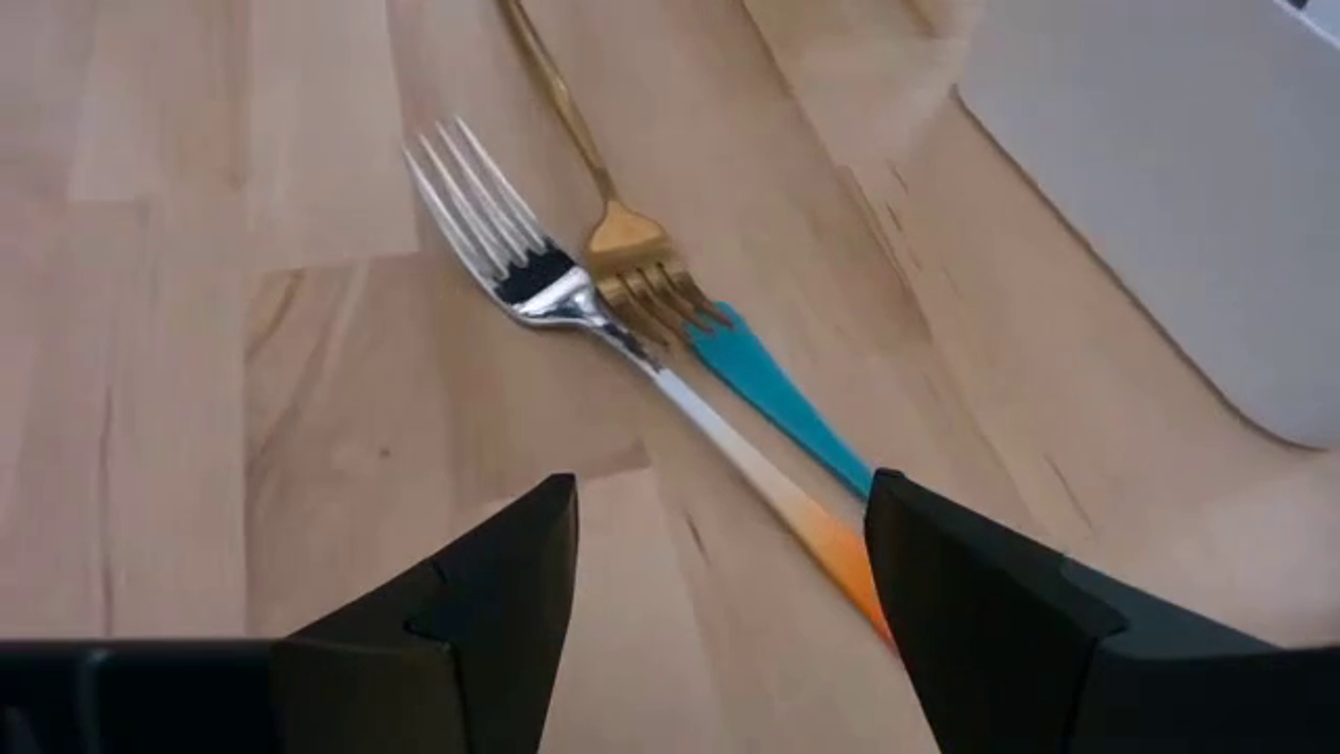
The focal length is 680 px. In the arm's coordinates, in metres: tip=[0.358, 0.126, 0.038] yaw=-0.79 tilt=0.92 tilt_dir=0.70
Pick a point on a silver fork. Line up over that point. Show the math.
Silver fork: at (528, 273)
Going straight down, the gripper lands at: (690, 586)
Error right in the image: about -0.045 m
Error up in the image: about 0.084 m
Image right, in the arm's axes = (cos(yaw), sin(yaw)) = (cos(-0.79), sin(-0.79)) = (0.704, -0.710)
Image up, in the arm's axes = (-sin(yaw), cos(yaw)) = (0.710, 0.704)
Move = error right * image right + error up * image up = -0.045 * (0.704, -0.710) + 0.084 * (0.710, 0.704) = (0.028, 0.091) m
Goal = tip + move = (0.358, 0.126) + (0.028, 0.091) = (0.386, 0.217) m
Length of the move = sqrt(0.028^2 + 0.091^2) = 0.095 m
Lined up before moving (within 0.02 m)? 0.095 >= 0.02, so no
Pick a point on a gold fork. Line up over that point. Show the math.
Gold fork: at (654, 294)
Going straight down, the gripper lands at: (690, 586)
Error right in the image: about -0.009 m
Error up in the image: about 0.081 m
Image right, in the arm's axes = (cos(yaw), sin(yaw)) = (cos(-0.79), sin(-0.79)) = (0.704, -0.710)
Image up, in the arm's axes = (-sin(yaw), cos(yaw)) = (0.710, 0.704)
Move = error right * image right + error up * image up = -0.009 * (0.704, -0.710) + 0.081 * (0.710, 0.704) = (0.051, 0.063) m
Goal = tip + move = (0.358, 0.126) + (0.051, 0.063) = (0.409, 0.189) m
Length of the move = sqrt(0.051^2 + 0.063^2) = 0.081 m
Lined up before moving (within 0.02 m)? 0.081 >= 0.02, so no
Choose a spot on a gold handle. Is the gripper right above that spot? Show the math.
Gold handle: at (528, 38)
Going straight down, the gripper lands at: (690, 586)
Error right in the image: about -0.056 m
Error up in the image: about 0.192 m
Image right, in the arm's axes = (cos(yaw), sin(yaw)) = (cos(-0.79), sin(-0.79)) = (0.704, -0.710)
Image up, in the arm's axes = (-sin(yaw), cos(yaw)) = (0.710, 0.704)
Move = error right * image right + error up * image up = -0.056 * (0.704, -0.710) + 0.192 * (0.710, 0.704) = (0.097, 0.175) m
Goal = tip + move = (0.358, 0.126) + (0.097, 0.175) = (0.455, 0.301) m
Length of the move = sqrt(0.097^2 + 0.175^2) = 0.200 m
Lined up (within 0.02 m)? 0.200 >= 0.02, so no
